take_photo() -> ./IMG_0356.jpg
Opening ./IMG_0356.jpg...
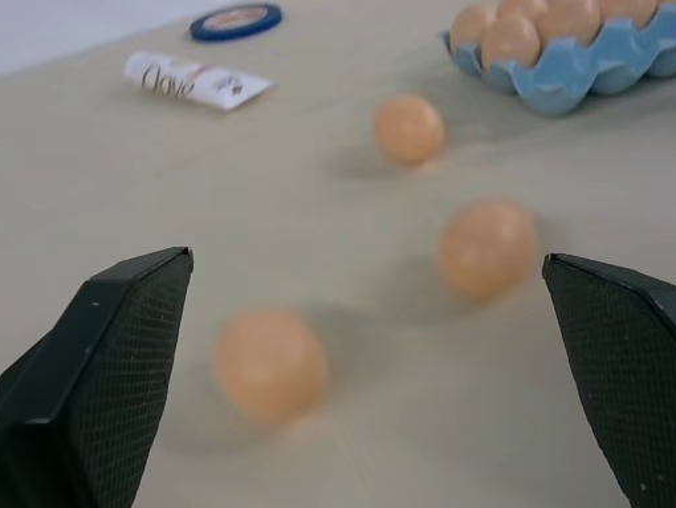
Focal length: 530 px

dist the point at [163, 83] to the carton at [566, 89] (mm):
333
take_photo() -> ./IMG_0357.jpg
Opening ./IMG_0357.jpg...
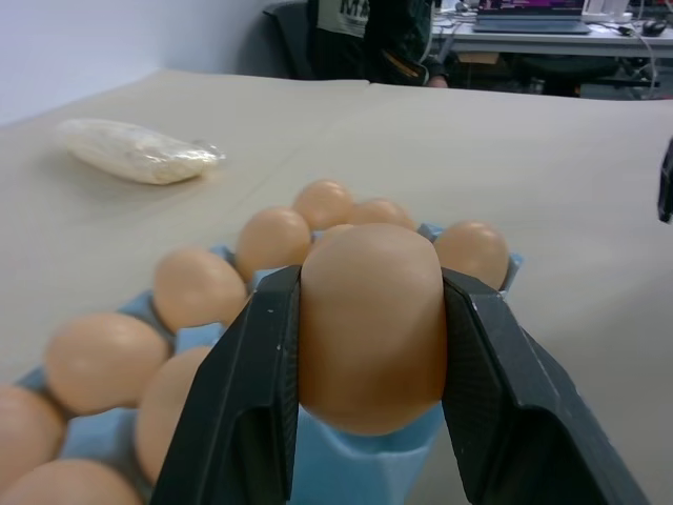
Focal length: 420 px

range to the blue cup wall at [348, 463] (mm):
120
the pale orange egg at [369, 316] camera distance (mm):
85
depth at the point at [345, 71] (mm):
897
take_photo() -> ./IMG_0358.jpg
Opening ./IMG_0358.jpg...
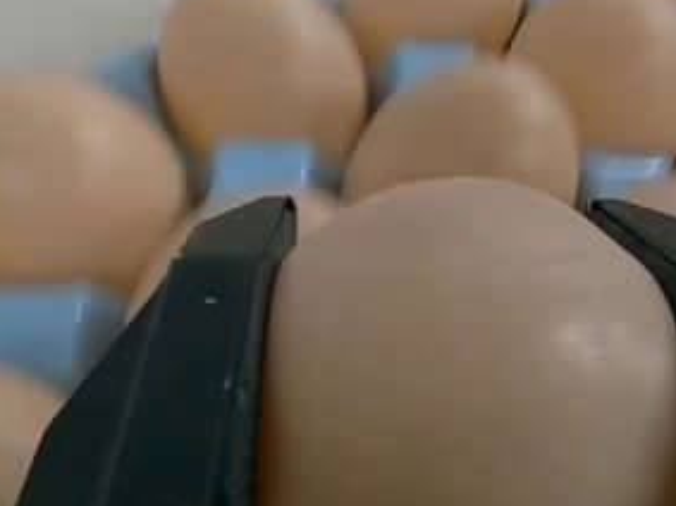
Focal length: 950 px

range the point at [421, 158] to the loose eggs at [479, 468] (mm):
101
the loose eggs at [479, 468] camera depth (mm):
66
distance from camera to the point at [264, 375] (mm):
74
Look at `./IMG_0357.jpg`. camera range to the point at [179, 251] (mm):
200
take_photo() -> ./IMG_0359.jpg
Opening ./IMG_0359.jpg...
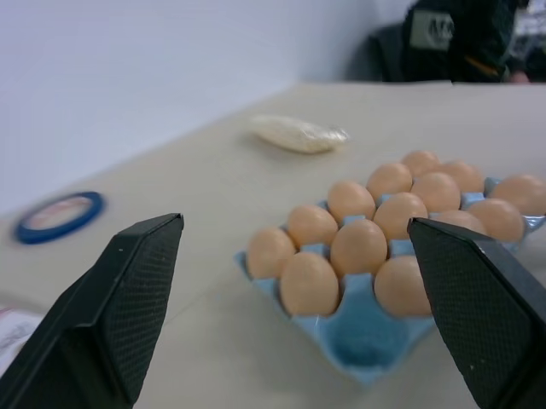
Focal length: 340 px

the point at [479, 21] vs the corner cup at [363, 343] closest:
corner cup at [363, 343]
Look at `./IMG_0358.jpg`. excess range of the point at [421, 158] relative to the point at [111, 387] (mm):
93
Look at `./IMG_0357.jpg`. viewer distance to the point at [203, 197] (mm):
355
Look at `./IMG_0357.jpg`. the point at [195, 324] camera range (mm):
182
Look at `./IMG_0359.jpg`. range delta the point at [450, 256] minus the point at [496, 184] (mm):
-213
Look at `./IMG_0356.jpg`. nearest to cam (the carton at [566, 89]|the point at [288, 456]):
point at [288, 456]
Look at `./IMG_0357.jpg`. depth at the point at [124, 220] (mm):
329
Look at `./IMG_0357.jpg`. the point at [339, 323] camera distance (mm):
86
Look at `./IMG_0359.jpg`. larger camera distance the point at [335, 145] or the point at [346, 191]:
point at [335, 145]
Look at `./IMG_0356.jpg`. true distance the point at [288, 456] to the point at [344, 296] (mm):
77
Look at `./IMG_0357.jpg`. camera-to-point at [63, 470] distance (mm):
119
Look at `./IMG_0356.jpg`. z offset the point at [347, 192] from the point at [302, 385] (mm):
113
